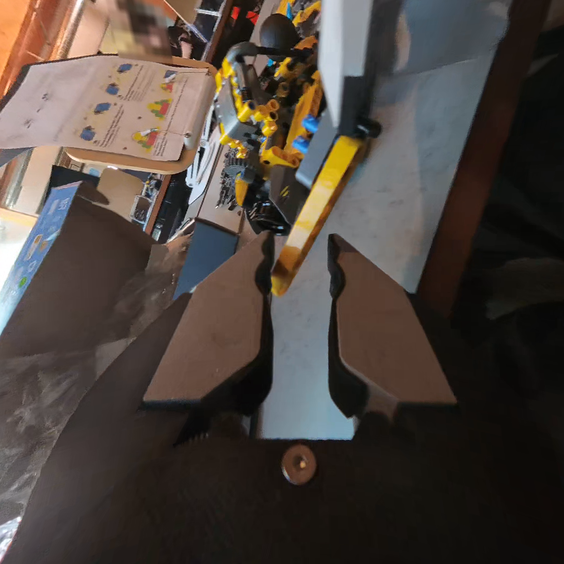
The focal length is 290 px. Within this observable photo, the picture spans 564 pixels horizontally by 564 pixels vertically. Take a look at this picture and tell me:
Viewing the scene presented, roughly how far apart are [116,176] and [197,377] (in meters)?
2.03

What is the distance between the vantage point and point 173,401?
67mm

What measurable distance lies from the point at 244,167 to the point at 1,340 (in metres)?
0.27

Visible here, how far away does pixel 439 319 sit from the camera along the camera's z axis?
8.2cm

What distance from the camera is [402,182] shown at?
16.0 cm

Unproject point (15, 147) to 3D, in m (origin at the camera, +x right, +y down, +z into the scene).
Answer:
(-0.502, -0.259, 0.567)

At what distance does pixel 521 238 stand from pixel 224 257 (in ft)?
0.96

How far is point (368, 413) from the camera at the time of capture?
61 mm

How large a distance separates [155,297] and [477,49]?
357 millimetres

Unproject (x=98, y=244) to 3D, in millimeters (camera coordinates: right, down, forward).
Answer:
(-201, -44, 332)

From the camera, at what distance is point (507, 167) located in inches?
8.22

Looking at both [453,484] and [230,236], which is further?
[230,236]

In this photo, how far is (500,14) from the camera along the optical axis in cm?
9.4

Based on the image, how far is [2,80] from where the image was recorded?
16.045 feet

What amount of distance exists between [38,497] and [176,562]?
0.03 m

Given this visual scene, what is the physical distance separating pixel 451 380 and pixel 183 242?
1.139ft

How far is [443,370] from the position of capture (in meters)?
0.07

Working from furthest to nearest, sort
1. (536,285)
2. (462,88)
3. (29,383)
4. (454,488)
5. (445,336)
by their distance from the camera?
(29,383) → (536,285) → (462,88) → (445,336) → (454,488)

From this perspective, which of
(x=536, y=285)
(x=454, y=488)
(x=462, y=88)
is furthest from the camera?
(x=536, y=285)

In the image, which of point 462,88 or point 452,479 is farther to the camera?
point 462,88

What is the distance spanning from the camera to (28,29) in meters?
4.92

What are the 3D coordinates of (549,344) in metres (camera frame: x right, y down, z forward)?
(0.171, 0.039, 0.175)

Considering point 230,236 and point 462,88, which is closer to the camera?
point 462,88
